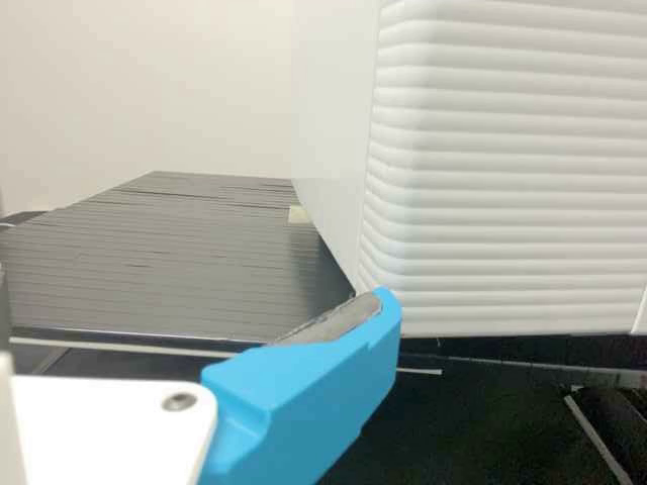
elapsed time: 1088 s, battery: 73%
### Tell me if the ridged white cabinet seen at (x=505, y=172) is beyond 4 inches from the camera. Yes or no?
yes

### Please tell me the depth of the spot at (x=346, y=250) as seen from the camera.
approx. 11.0 inches

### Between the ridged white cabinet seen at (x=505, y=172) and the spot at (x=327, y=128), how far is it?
approx. 7.0 inches

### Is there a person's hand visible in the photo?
No, no hand is visible.

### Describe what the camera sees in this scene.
A large white object with horizontal ridges on its front stands on the right, next to a dark surface with many thin lines across it. A blue and white gripper part with a grey pad reaches in from the bottom. The wall behind is plain and pale.

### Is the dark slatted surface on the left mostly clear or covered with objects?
The dark slatted surface is mostly clear.

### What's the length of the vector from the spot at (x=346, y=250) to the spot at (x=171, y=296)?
approx. 6.2 inches

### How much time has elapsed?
The elapsed time is 1088 s.

